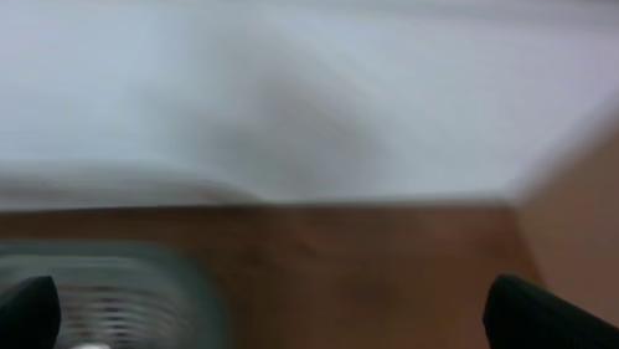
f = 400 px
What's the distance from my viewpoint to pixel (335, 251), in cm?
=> roughly 62.5 cm
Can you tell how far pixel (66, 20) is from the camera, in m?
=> roughly 0.318 m
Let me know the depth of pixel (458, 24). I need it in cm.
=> roughly 40.6 cm
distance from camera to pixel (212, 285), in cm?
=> roughly 55.1 cm
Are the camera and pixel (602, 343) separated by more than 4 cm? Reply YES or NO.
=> YES
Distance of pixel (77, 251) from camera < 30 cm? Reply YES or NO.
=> NO
